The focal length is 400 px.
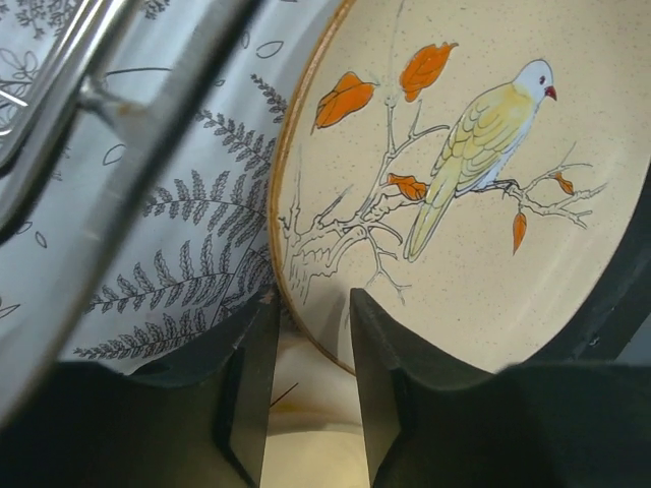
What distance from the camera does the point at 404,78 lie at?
142mm

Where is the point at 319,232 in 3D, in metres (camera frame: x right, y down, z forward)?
(0.001, -0.005, 0.142)

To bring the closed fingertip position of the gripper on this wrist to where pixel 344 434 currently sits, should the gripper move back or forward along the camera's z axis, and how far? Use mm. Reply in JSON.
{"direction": "forward", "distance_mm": 20}

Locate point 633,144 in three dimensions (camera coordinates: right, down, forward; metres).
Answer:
(0.160, -0.052, 0.200)

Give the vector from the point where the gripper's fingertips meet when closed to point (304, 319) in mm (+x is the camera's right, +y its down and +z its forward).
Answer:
(-3, 8, -5)

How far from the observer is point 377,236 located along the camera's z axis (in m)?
0.160

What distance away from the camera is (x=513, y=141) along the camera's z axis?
0.586 feet

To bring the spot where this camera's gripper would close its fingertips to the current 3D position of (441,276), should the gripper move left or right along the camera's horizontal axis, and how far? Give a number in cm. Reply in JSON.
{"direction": "right", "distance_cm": 5.9}

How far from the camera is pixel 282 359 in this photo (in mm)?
159

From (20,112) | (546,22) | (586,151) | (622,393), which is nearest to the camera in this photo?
(622,393)

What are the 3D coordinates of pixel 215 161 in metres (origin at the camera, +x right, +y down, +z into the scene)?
(-0.035, -0.029, 0.134)

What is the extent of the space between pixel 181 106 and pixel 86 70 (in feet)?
0.087

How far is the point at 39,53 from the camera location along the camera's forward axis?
10.6 centimetres

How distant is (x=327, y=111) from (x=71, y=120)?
0.246 feet

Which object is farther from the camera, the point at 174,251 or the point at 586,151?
the point at 586,151

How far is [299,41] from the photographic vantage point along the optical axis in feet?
0.439

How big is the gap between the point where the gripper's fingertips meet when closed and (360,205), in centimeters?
3.8

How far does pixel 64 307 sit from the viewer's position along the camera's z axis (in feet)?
0.421

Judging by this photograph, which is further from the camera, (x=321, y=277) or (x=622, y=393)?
(x=321, y=277)

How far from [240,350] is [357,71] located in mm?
95

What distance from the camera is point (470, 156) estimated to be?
0.171 metres

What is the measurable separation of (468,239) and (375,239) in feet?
0.178

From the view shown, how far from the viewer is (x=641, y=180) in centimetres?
20.8

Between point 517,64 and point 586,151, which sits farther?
point 586,151

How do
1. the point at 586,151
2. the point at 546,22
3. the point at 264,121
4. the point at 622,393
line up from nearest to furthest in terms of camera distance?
1. the point at 622,393
2. the point at 264,121
3. the point at 546,22
4. the point at 586,151

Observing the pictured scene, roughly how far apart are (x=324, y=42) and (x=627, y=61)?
0.158 metres

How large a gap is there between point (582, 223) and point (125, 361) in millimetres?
227
